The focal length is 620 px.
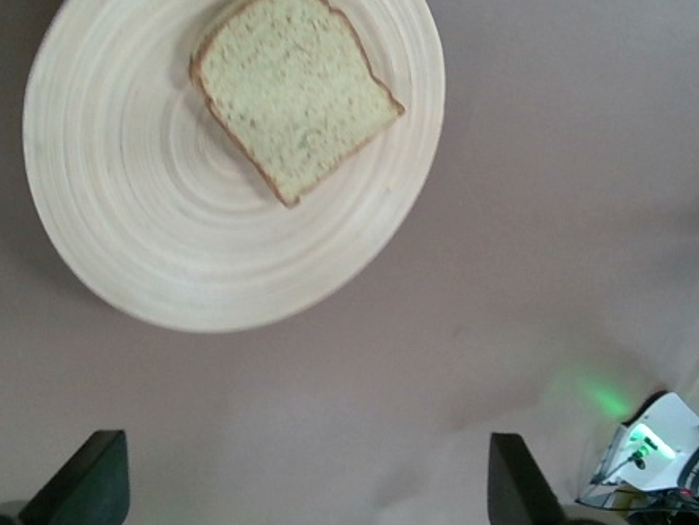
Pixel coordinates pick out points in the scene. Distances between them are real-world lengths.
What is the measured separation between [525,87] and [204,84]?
33.7 centimetres

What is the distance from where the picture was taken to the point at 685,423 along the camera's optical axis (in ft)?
3.83

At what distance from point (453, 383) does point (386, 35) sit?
478mm

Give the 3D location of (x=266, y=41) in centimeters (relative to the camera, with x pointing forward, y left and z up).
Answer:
(38.5, 5.3, 14.1)

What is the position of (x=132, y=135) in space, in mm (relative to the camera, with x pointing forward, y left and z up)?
(390, 140, 82)

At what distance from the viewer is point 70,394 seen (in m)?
0.48

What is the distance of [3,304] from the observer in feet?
1.37

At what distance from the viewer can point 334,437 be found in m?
0.70

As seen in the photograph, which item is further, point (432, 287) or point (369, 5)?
point (432, 287)

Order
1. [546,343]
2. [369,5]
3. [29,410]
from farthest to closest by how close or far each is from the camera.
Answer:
[546,343] → [29,410] → [369,5]

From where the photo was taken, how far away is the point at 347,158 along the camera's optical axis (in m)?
0.47

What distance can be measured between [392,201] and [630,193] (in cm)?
42.5

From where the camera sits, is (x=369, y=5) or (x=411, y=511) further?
(x=411, y=511)

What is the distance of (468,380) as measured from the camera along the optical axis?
79.6cm

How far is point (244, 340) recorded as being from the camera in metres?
0.56

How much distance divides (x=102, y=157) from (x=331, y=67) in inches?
6.38

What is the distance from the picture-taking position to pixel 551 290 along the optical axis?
0.80 meters

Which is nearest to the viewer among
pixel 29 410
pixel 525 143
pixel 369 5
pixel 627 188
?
pixel 369 5

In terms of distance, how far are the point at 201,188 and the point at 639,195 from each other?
23.93 inches

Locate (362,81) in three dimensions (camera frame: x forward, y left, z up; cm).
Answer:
(43.2, -1.0, 12.9)

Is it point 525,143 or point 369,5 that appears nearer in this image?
point 369,5

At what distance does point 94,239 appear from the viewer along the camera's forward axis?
0.39 metres

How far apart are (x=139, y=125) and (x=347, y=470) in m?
0.51
